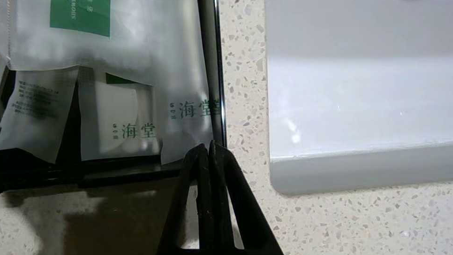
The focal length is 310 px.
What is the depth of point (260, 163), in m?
0.22
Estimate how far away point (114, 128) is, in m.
0.18
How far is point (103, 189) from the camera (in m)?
0.21
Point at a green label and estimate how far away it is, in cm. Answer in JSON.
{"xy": [79, 26], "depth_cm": 14.9}
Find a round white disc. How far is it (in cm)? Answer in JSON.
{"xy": [115, 117], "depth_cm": 18.0}
